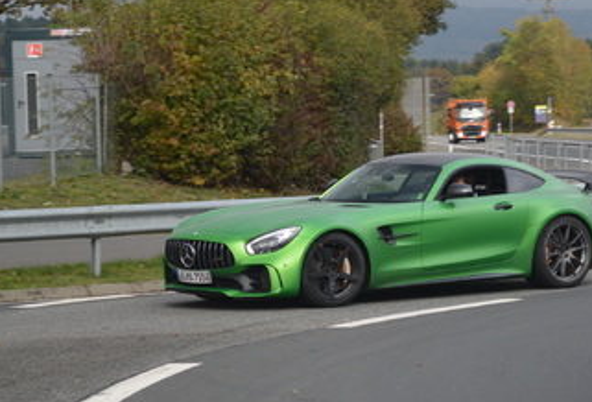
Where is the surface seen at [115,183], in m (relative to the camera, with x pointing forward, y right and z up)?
(30.52, -3.20, 0.31)

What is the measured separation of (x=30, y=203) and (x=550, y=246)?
1271 centimetres

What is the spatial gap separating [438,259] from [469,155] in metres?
1.29

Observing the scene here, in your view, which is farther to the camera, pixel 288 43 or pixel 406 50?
pixel 406 50

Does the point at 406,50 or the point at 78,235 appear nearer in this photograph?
the point at 78,235

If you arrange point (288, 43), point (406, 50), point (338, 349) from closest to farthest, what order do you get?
point (338, 349) < point (288, 43) < point (406, 50)

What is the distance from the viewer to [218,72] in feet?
105

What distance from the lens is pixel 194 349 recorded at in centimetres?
1219

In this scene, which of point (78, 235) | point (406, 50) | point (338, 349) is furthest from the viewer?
point (406, 50)

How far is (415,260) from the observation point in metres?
15.2

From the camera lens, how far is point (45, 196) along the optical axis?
27.9 metres

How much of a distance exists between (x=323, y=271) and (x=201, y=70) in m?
17.4

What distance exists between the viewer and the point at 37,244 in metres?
22.6

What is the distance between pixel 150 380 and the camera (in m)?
10.6

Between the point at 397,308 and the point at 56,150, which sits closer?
the point at 397,308

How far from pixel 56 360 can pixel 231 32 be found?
832 inches

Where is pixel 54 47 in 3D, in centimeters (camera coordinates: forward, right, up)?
(3834, -535, 341)

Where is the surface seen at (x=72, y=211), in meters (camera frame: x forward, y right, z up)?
(17.99, -2.33, -0.11)

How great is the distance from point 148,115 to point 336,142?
7.06 metres

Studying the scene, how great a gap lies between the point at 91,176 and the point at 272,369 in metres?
20.3

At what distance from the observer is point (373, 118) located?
4233cm

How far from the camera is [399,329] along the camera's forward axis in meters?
13.2

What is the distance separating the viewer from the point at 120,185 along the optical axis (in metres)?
30.4
